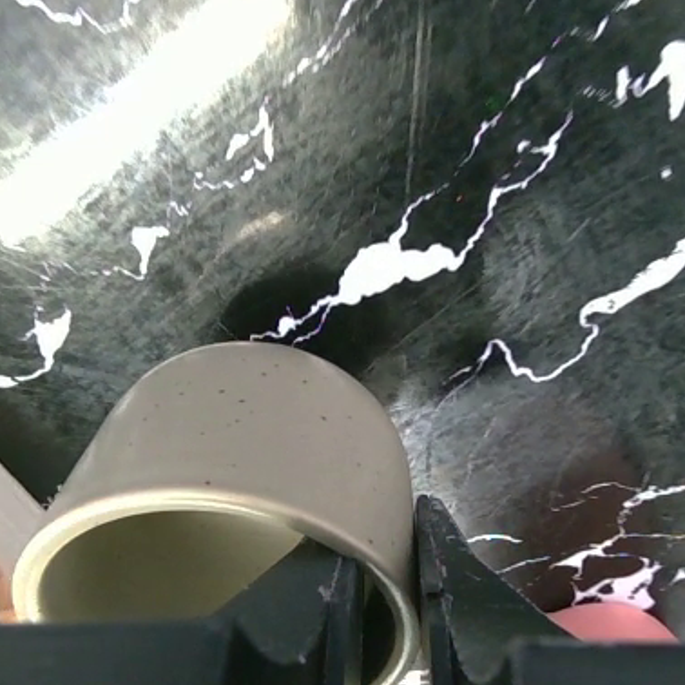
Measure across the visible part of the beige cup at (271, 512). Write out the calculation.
True size ≈ 5.3 cm
Edges: (76, 464), (411, 547)
Size in the image = √((411 − 76)² + (547 − 464)²) = 345 px
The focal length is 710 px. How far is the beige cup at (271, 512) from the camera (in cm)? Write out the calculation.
Depth = focal length × true size ÷ size in the image = 710 × 5.3 ÷ 345 = 10.9 cm
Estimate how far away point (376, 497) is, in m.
0.11
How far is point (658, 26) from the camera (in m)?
0.13
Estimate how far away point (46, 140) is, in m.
0.14
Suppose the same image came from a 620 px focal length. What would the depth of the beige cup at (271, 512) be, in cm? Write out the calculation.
Depth = focal length × true size ÷ size in the image = 620 × 5.3 ÷ 345 = 9.5 cm
